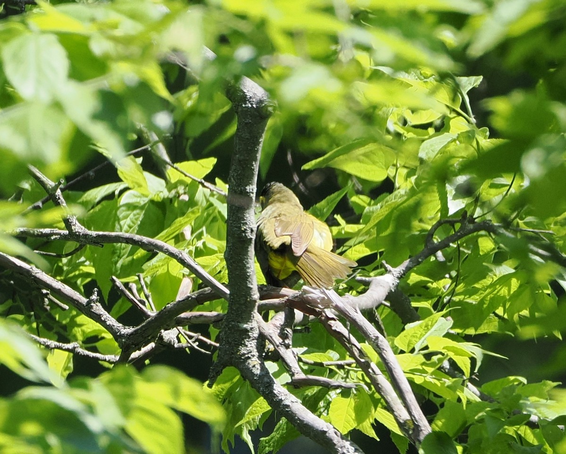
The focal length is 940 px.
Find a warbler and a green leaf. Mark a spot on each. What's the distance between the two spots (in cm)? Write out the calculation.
Warbler: at (295, 242), depth: about 83.4 cm
Green leaf: at (359, 159), depth: about 67.6 cm
Difference in the image plane: about 7.6 cm
Depth difference = 83.4 - 67.6 = 15.8 cm
Distance = sqrt(difference in the image plane^2 + depth difference^2) = sqrt(7.6^2 + 15.8^2) = 17.5 cm
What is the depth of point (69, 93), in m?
0.409
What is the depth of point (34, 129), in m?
0.406
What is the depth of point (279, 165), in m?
1.113
